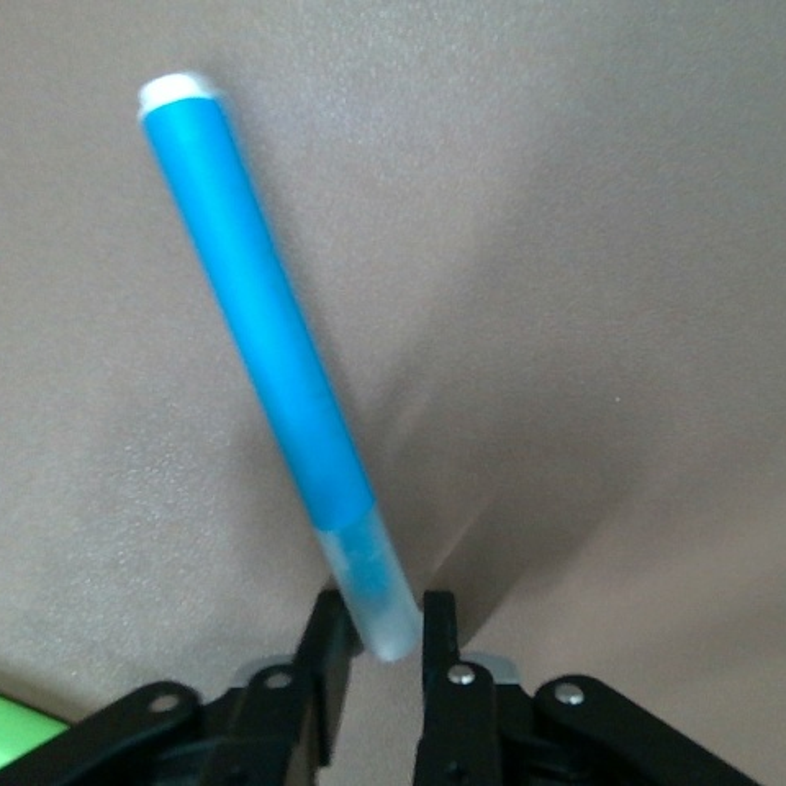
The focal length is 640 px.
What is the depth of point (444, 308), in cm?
14.4
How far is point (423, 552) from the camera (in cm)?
15.4
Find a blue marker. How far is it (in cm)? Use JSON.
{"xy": [182, 113], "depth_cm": 11.9}
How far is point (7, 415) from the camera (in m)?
0.143
